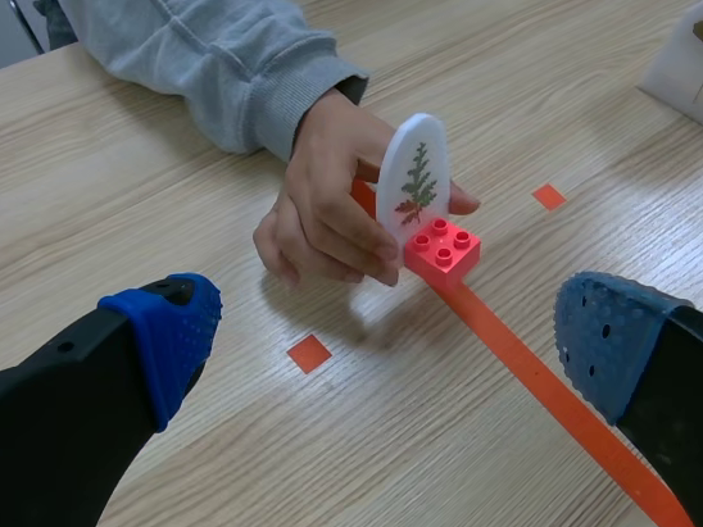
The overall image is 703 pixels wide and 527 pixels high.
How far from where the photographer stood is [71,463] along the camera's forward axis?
0.076 metres

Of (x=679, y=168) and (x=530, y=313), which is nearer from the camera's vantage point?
(x=530, y=313)

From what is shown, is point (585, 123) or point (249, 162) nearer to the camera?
point (249, 162)

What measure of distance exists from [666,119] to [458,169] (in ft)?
0.639

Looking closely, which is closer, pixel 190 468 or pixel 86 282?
pixel 190 468

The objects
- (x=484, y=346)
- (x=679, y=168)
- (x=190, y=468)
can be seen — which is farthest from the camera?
(x=679, y=168)

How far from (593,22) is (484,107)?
0.182 meters

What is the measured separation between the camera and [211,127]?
1.219 ft

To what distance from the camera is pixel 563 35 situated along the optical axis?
49.1cm

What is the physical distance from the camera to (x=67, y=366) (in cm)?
7.4

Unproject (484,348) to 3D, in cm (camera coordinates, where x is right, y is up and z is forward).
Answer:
(8.1, -5.2, 30.9)

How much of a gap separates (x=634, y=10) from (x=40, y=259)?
590mm

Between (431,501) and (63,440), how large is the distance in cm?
22.8

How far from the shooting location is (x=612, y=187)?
384 mm

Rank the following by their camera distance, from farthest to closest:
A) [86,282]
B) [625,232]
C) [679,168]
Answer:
[679,168] → [625,232] → [86,282]

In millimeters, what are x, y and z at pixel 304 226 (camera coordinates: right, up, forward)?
(-27, 21, 289)

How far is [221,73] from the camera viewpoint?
1.136ft

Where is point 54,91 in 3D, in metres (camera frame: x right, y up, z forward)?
(-0.257, 0.149, 0.435)

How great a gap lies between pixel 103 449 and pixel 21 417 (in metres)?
0.020

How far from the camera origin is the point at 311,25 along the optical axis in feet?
1.623

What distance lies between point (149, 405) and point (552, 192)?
35.0 cm

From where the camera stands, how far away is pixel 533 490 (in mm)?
265

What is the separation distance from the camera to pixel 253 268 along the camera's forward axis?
339 mm
